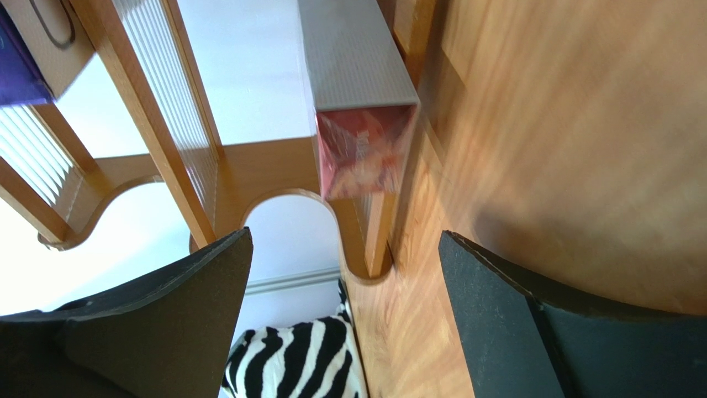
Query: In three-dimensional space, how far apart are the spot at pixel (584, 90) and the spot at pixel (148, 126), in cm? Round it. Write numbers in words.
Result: twenty-one centimetres
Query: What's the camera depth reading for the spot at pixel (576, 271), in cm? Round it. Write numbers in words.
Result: nine centimetres
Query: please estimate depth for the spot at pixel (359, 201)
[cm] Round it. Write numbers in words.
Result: thirty-four centimetres
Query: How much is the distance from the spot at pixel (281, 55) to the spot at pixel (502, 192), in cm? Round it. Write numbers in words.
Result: forty-four centimetres
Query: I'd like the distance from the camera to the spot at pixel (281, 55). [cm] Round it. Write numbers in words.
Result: forty-nine centimetres
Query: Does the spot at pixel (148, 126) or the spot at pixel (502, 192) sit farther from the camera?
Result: the spot at pixel (148, 126)
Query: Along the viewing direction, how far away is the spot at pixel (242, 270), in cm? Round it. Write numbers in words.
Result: fourteen centimetres
